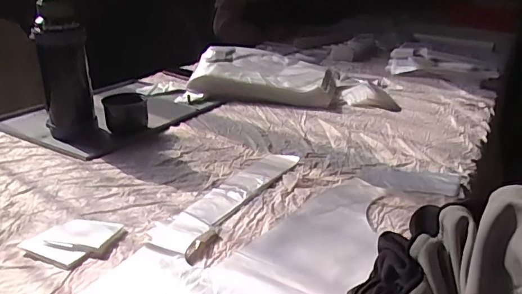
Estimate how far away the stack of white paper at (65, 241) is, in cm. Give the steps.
Opposite edges: (18, 246), (125, 228)
True size across the view ≈ 13.9 cm
Apparent size = sqrt((125 - 18)^2 + (246 - 228)^2) = 109 px
Focal length ≈ 440 px
Distance = focal length * true size / apparent size = 440 * 13.9 / 109 = 56.1 cm
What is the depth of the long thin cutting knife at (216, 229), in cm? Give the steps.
Opposite edges: (184, 259), (289, 155)
True size across the view ≈ 21.9 cm
Apparent size = sqrt((289 - 184)^2 + (259 - 155)^2) = 148 px
Distance = focal length * true size / apparent size = 440 * 21.9 / 148 = 65.1 cm
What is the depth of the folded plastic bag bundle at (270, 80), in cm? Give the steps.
Opposite edges: (193, 71), (335, 86)
True size across the view ≈ 39.9 cm
Apparent size = sqrt((335 - 193)^2 + (86 - 71)^2) = 143 px
Distance = focal length * true size / apparent size = 440 * 39.9 / 143 = 122.8 cm
